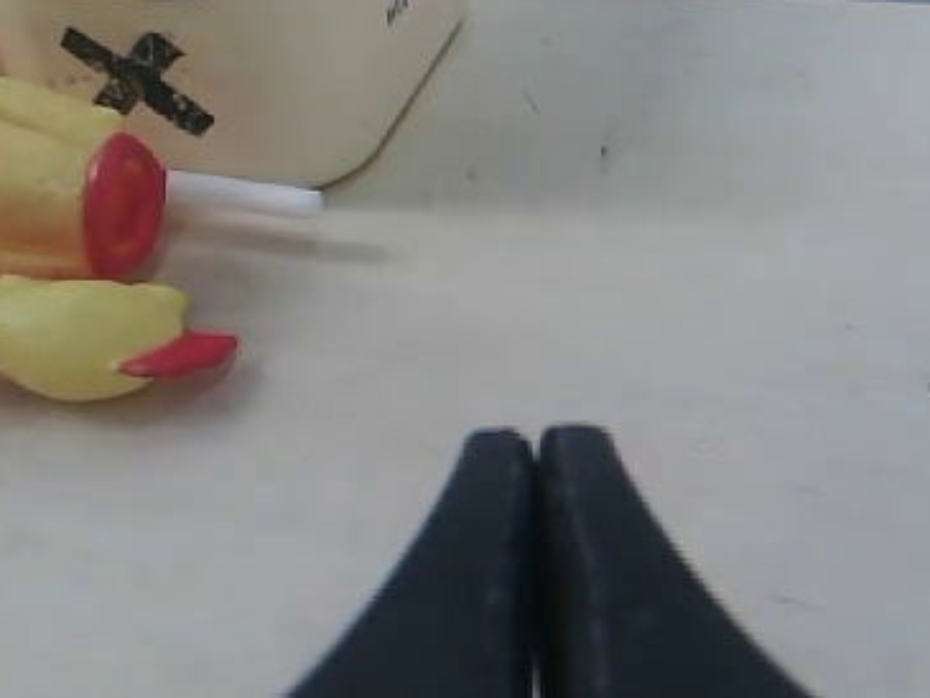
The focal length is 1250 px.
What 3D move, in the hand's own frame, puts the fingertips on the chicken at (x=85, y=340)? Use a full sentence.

The fingertips will meet the chicken at (x=85, y=340) after a gripper-frame move of 135 millimeters left, 108 millimeters down and 246 millimeters forward.

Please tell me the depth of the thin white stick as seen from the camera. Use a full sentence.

Seen from the camera, the thin white stick lies at a depth of 510 millimeters.

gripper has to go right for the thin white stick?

no

